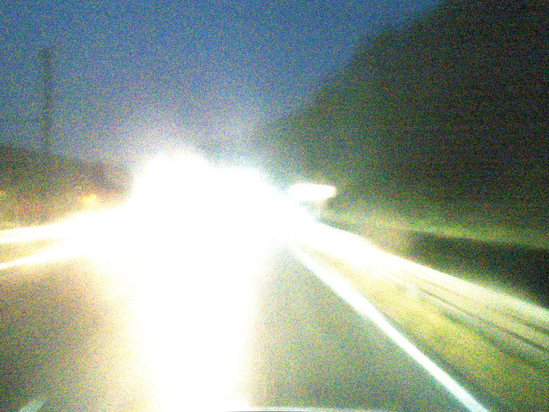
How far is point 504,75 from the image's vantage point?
1782 cm

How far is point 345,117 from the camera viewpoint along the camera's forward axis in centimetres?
3293

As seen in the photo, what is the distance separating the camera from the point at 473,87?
20.7 m

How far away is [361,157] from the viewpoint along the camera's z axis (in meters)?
33.1

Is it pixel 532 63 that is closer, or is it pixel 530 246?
pixel 530 246

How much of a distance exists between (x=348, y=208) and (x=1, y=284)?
21.4 m

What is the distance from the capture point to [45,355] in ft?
17.9

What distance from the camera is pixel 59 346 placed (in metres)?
5.75

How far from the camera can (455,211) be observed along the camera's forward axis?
15749 mm

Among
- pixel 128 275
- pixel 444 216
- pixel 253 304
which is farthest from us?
pixel 444 216

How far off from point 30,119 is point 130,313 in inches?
945

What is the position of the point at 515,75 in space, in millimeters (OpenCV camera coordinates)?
(7260, -3751, 16736)

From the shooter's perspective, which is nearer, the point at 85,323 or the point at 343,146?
the point at 85,323

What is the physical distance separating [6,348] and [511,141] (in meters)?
13.8

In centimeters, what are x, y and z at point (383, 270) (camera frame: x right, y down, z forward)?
(207, 117, 1056)

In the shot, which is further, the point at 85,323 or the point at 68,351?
the point at 85,323

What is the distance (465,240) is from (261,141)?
857 inches

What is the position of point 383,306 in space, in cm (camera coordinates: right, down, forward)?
(161, 142, 823)

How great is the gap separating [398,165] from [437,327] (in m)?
20.0

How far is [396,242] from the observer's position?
16.8 m

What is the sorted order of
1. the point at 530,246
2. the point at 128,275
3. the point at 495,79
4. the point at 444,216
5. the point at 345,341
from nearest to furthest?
the point at 345,341, the point at 530,246, the point at 128,275, the point at 444,216, the point at 495,79

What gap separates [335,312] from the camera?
7946 millimetres

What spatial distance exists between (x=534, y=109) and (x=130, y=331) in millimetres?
10536
